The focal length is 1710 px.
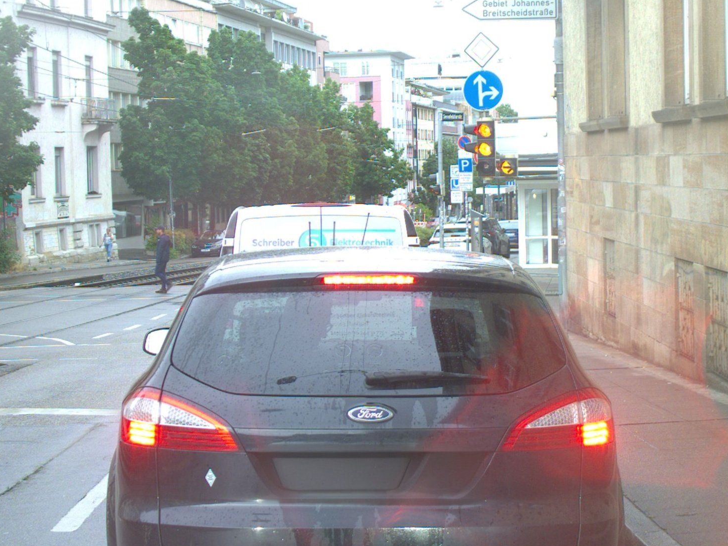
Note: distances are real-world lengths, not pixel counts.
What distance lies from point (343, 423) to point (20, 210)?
68907 millimetres

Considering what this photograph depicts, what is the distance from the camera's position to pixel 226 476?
524 centimetres

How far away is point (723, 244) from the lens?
15.2 meters

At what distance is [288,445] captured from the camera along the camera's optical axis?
17.2 ft

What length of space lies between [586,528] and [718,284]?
10336mm

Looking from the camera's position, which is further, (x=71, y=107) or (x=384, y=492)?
(x=71, y=107)

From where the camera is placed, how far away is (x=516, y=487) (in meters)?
5.22

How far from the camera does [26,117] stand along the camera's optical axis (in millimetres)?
64753

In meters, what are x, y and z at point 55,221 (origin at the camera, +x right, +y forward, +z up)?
(-13.39, 74.01, 2.22)

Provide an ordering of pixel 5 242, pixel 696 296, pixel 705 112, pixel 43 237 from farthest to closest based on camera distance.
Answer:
pixel 43 237 → pixel 5 242 → pixel 696 296 → pixel 705 112

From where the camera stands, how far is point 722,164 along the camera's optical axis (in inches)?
595

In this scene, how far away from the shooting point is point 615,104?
22083mm

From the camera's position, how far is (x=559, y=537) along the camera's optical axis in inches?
209

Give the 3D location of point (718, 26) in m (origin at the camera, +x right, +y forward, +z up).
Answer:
(3.14, 15.16, 2.18)

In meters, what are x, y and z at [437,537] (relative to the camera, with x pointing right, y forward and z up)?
(0.22, 5.17, -0.79)

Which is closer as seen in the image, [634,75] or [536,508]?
[536,508]

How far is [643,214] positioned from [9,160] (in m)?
49.2

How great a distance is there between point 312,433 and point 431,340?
0.47 meters

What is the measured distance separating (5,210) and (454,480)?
69.3 meters

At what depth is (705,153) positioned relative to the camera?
51.7 feet

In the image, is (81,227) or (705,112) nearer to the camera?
(705,112)

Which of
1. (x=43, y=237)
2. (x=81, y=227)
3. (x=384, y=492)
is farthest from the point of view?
(x=81, y=227)

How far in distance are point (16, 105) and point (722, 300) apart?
50624 mm
